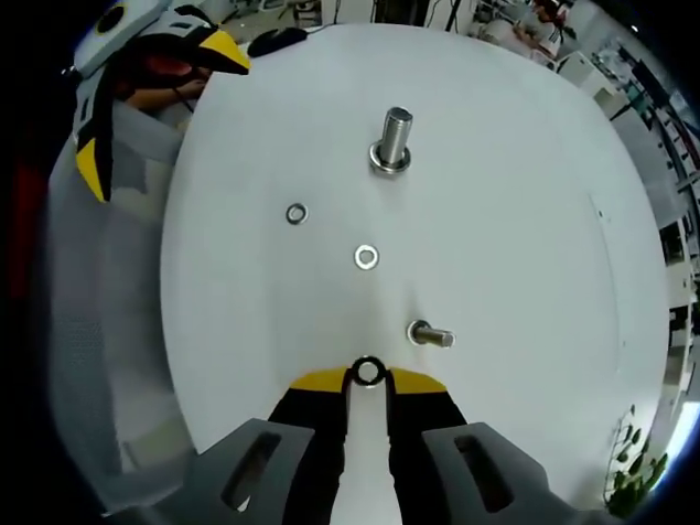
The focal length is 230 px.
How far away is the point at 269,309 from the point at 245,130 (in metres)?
0.20

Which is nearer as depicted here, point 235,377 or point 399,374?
point 399,374

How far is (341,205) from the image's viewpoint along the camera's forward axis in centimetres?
19.4

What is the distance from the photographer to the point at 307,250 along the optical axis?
18.6cm

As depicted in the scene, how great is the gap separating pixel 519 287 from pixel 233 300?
25.7 centimetres

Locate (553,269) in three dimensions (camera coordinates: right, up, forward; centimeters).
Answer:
(21.8, -0.6, 18.0)

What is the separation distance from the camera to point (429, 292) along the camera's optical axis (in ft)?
0.58

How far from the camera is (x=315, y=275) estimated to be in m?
0.18

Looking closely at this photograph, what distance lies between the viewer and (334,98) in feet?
0.74

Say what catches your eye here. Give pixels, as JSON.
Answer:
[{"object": "held washer", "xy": [370, 370]}]

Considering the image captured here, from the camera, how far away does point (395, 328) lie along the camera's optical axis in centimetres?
17.2

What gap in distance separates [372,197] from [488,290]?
0.428 feet

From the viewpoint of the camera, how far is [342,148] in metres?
0.21

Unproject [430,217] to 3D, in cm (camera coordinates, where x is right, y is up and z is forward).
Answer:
(6.9, 3.9, 19.1)

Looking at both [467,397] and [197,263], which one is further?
[197,263]

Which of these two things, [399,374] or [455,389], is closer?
[399,374]

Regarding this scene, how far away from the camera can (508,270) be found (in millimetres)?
181

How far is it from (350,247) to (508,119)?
294 mm
